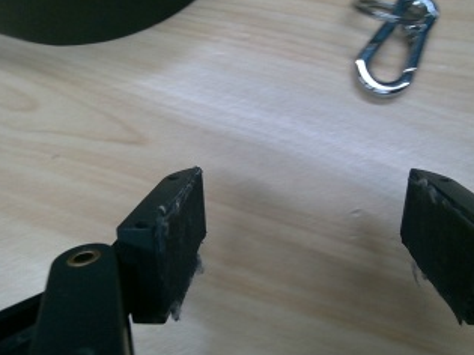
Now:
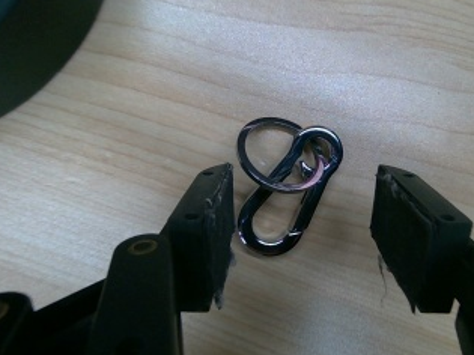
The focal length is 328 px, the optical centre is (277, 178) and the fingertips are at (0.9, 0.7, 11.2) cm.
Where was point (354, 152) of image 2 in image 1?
[450, 13]
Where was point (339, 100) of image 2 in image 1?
out of view
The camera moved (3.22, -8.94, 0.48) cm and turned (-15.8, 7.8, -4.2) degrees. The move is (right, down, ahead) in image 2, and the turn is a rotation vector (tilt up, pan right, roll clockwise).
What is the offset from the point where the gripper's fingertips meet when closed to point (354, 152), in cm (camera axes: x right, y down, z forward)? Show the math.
Match in image 1: (450, 13)
Lens distortion: small
Corrected for the turn = (450, 13) rotated by (15.8, -7.8, 4.2) degrees = (439, -90)
Shift in y = -90 − 152 = -242 px
Pixels from centre = -90 − 178 = -268 px
Depth = (focal length × move down − pixels from centre × move ahead) ÷ shift = (328 × (-8.94) − (-268) × 0.48) ÷ (-242) = (-2932.32 − (-128.64)) ÷ (-242) = -2803.68 ÷ (-242) = 11.6 cm
Right of the camera = (x − centre x) × depth ÷ focal length = (354 − 277) × 11.6 ÷ 328 = 2.7 cm
Down from the camera = (y − centre y) × depth ÷ focal length = (152 − 178) × 11.6 ÷ 328 = -0.9 cm
From the fingertips = (right, down, depth) − fingertips = (2.7, -0.9, 11.6) − (0.9, 0.7, 11.2) = (1.8, -1.6, 0.4) cm
Between the fingers? maybe
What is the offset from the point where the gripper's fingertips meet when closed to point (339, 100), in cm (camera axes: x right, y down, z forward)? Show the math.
Match in image 1: out of view, so can't triangulate
Depth ≈ 11.9 cm
Right of the camera = (x − centre x) × depth ÷ focal length = (339 − 277) × 11.9 ÷ 328 = 2.2 cm
Down from the camera = (y − centre y) × depth ÷ focal length = (100 − 178) × 11.9 ÷ 328 = -2.8 cm
From the fingertips = (right, down, depth) − fingertips = (2.2, -2.8, 11.9) − (0.9, 0.7, 11.2) = (1.3, -3.5, 0.7) cm
Between the fingers? no
